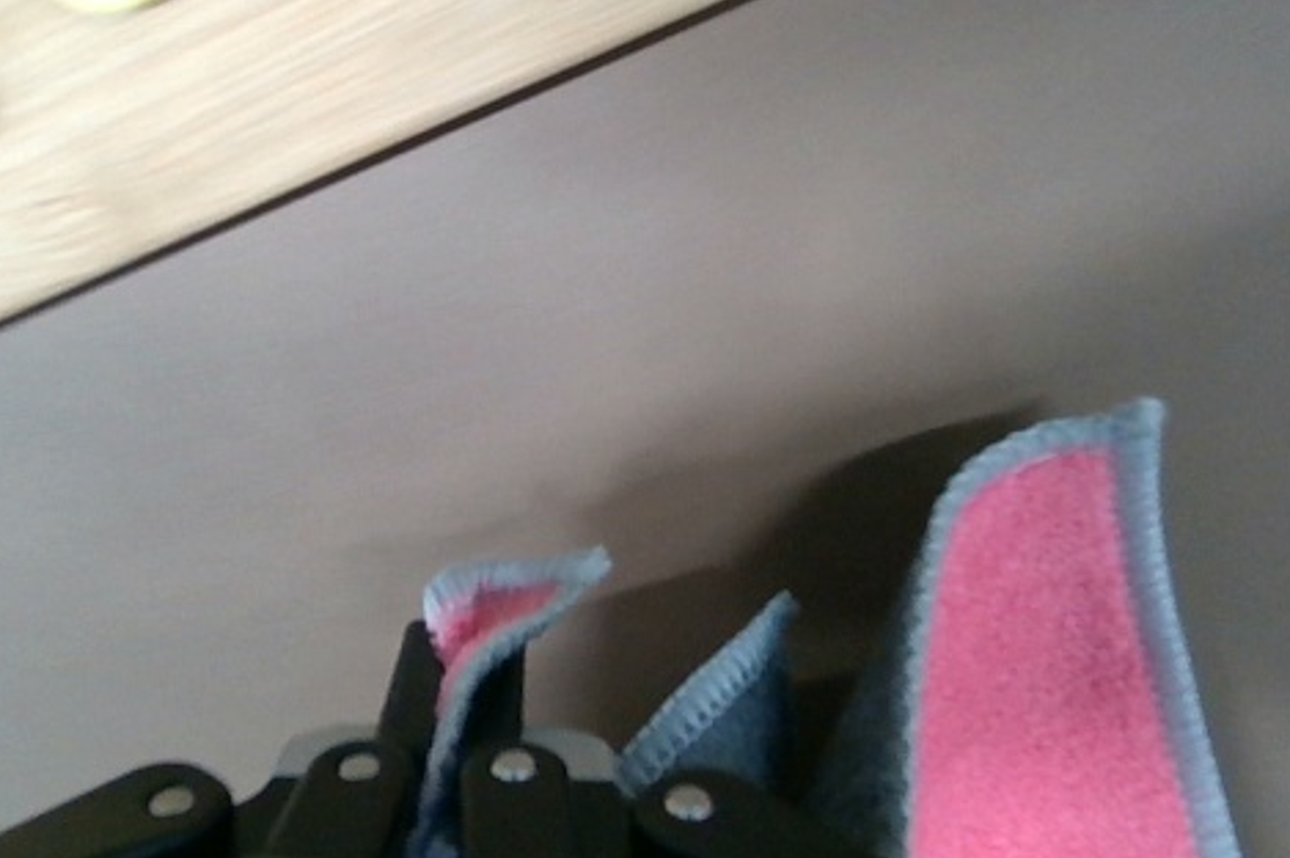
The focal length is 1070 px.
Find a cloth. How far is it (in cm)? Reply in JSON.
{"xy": [1057, 694], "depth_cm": 15.4}
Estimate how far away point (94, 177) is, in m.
0.16
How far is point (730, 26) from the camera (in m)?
0.15
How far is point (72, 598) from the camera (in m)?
0.20
